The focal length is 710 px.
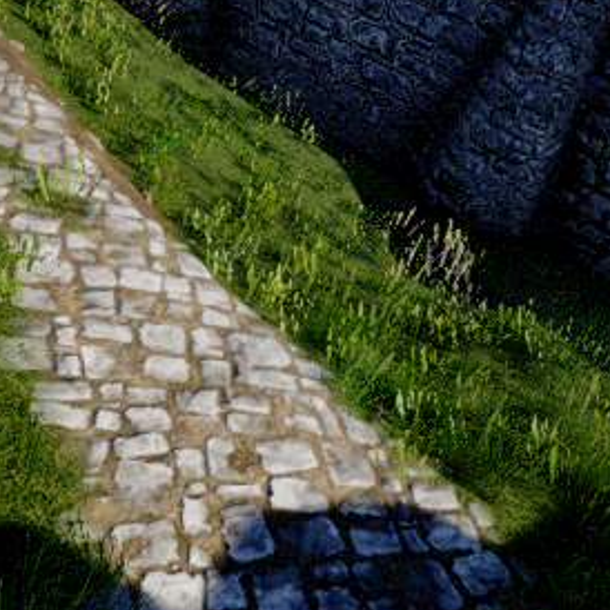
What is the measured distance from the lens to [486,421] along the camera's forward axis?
606cm

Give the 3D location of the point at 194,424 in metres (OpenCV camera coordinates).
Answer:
(-0.73, 0.79, 5.01)

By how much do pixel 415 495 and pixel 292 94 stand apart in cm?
1291

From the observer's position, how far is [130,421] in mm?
4850

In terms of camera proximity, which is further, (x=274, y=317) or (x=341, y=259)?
(x=341, y=259)

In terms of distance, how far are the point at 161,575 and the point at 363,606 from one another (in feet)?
3.87

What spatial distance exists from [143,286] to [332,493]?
2.34 metres

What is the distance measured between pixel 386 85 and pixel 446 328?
8.77 metres

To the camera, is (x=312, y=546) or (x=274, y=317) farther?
(x=274, y=317)

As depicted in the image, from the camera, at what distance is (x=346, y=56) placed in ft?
50.4

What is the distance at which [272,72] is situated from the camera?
53.9 feet

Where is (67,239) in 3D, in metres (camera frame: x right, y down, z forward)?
(-1.95, -0.57, 6.16)

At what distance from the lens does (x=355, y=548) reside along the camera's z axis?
4.61 metres

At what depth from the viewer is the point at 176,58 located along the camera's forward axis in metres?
14.8

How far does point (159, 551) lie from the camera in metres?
4.17

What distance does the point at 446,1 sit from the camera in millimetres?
13771

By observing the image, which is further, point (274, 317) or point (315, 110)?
point (315, 110)

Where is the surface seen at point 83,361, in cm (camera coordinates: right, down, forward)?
(-150, 37, 515)

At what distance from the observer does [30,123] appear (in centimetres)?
742

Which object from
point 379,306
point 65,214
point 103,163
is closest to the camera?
point 65,214

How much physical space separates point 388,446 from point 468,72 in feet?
35.1

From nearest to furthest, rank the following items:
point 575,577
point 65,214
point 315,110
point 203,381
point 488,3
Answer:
1. point 575,577
2. point 203,381
3. point 65,214
4. point 488,3
5. point 315,110

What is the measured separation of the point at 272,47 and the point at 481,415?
12.2 meters
